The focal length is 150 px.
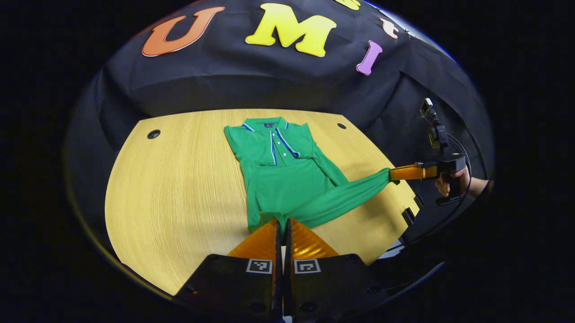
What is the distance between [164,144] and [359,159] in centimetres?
68.9

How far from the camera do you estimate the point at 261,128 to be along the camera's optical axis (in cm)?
48.2

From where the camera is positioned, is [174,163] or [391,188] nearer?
[174,163]

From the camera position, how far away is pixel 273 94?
1.813 ft

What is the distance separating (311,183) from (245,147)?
20.9 centimetres

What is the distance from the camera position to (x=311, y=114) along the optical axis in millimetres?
696

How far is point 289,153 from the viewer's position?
16.56 inches

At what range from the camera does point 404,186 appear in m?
0.483

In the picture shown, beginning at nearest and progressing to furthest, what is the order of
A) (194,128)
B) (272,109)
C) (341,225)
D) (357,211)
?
(341,225) → (357,211) → (194,128) → (272,109)

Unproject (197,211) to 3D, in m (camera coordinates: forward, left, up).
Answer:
(0.230, 0.174, -0.108)

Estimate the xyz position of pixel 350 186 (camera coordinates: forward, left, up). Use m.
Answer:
(0.207, -0.100, -0.040)

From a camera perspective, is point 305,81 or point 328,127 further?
point 328,127

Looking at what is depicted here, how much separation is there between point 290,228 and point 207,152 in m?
0.329

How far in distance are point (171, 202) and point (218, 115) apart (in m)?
0.406

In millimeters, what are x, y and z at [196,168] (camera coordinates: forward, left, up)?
(300, 216, -14)

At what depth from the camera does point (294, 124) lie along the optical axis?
559mm

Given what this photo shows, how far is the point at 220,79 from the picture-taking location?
0.406m

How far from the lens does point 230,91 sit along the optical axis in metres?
0.466

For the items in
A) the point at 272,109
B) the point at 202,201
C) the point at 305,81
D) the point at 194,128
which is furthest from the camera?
the point at 272,109

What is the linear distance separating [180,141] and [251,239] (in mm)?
414

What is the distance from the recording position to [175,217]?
20.1 centimetres

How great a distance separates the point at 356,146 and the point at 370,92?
48.6cm

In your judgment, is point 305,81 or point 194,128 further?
point 305,81
